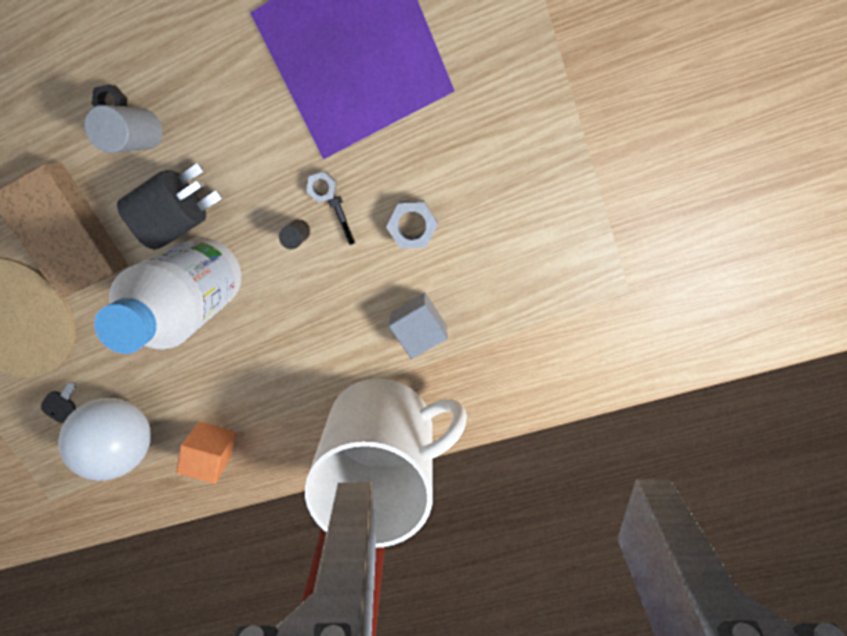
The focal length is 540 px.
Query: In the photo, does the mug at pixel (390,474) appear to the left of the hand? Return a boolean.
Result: true
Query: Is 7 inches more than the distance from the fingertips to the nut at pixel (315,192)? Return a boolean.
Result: false
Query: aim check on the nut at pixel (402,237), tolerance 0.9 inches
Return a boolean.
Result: false
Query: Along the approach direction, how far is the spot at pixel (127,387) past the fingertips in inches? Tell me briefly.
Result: It's 10.7 inches.
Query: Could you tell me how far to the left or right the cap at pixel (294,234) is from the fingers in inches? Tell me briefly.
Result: 4.0 inches to the left, roughly.
